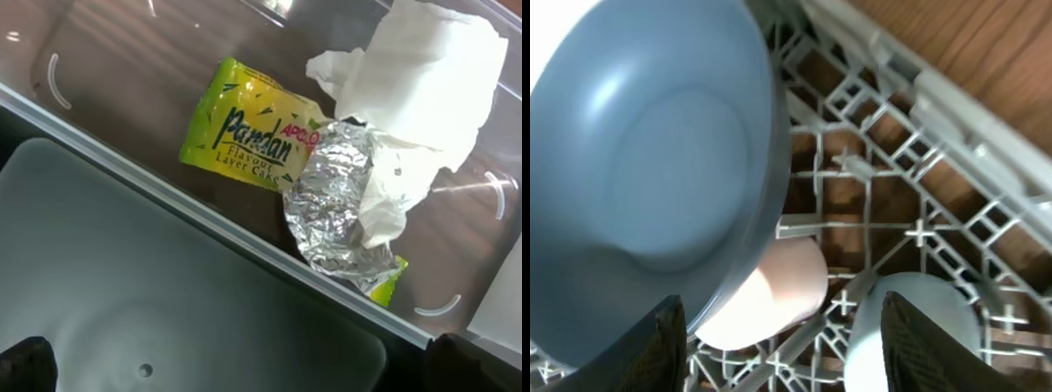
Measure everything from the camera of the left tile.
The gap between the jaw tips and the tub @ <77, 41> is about 21.1 centimeters.
